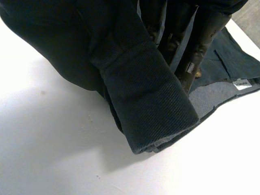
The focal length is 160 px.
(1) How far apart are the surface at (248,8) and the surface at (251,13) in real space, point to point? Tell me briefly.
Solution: Roughly 0.9 inches.
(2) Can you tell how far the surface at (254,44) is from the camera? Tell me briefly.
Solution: 22.6 inches, roughly.
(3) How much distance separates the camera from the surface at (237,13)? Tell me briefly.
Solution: That's 23.7 inches.
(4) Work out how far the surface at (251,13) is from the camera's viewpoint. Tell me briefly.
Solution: The camera is 22.5 inches from the surface at (251,13).
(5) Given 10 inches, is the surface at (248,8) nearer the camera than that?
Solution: no
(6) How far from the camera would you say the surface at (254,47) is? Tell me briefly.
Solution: Approximately 21.9 inches.
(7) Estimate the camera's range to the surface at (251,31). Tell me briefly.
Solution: The depth is 22.8 inches.
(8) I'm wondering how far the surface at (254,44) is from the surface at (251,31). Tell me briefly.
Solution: Close to 1.9 inches.
